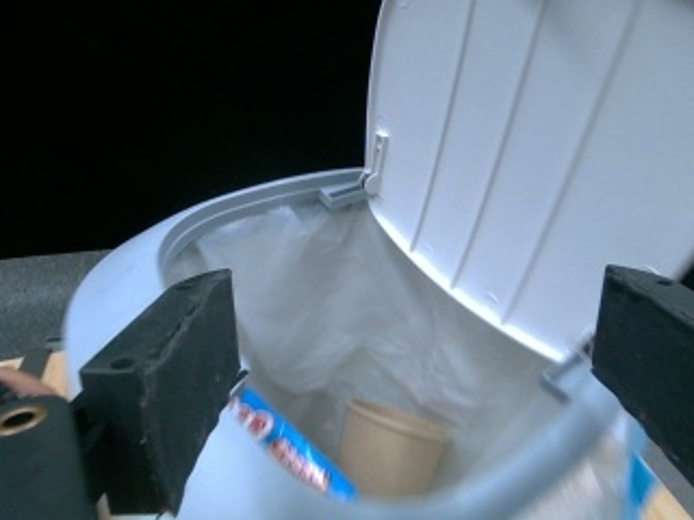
Of the surface at (293, 222) and the raised lid seen at (567, 141), the one in front from the camera's view is the raised lid seen at (567, 141).
The distance from the camera to the surface at (556, 172) is 17.8cm.
The distance separating the raised lid seen at (567, 141) and the surface at (460, 460) is roughly 21.5cm.
As far as I can tell, the surface at (354, 120) is 129.8cm from the camera.
Comparing how far the surface at (367, 267) and the surface at (547, 105) are from the camera, the nearer is the surface at (547, 105).
